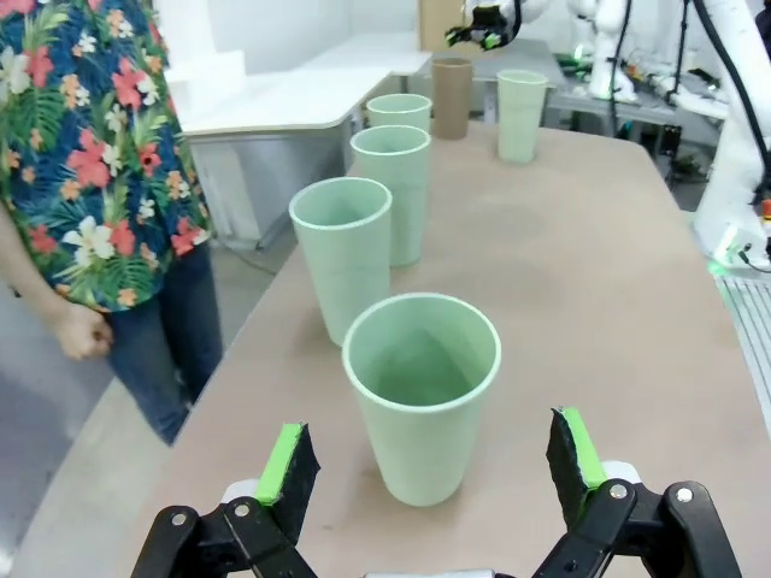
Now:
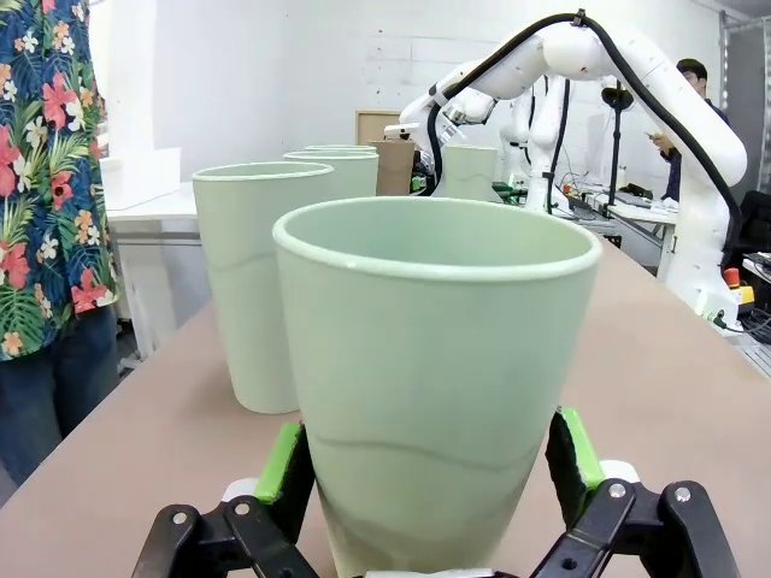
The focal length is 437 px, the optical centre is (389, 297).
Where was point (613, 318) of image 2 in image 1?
[625, 267]
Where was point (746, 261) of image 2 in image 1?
out of view
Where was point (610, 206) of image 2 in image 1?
[673, 94]
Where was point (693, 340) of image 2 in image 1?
[689, 297]
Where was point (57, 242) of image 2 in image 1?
[153, 202]
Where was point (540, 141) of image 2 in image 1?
[604, 27]
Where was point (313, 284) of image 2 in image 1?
[377, 411]
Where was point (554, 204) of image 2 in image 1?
[617, 88]
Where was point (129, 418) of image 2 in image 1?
[254, 363]
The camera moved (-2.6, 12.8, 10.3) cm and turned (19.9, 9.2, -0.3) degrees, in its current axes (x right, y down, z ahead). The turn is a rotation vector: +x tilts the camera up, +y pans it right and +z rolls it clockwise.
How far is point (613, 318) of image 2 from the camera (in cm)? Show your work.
Same point in image 1: (625, 267)
Lens distortion: too large to triangulate
Depth ≈ 45.2 cm
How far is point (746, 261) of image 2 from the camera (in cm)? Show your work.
Same point in image 1: out of view, so can't triangulate
Depth ≈ 92.7 cm
